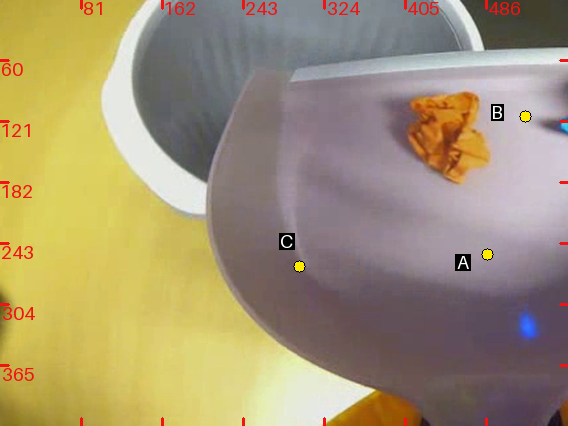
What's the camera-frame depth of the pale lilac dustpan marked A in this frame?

14.5 centimetres

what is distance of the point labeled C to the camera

17.2 centimetres

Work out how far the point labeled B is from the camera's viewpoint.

14.4 centimetres

